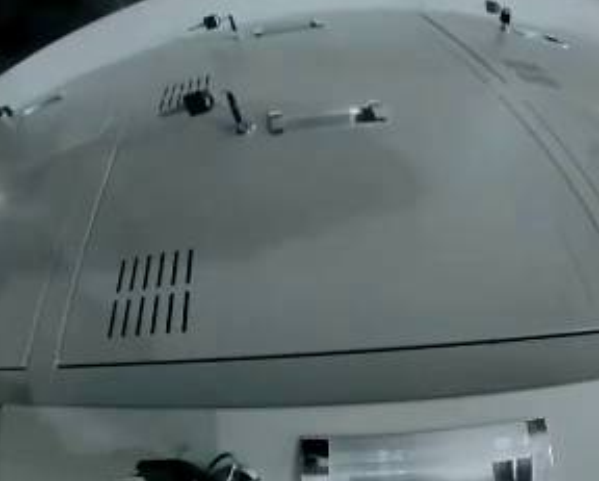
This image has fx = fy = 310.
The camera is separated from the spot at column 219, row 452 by 14.0 cm.
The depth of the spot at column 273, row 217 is 24.2 cm.
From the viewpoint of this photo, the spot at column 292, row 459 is 14.0 cm away.
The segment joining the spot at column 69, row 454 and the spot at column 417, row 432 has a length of 21.7 cm.
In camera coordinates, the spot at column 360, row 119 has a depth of 31.5 cm.
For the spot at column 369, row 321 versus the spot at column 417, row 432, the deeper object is the spot at column 369, row 321.
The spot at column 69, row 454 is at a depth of 13.2 cm.
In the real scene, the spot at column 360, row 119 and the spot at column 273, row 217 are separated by 14.5 cm, point to point.
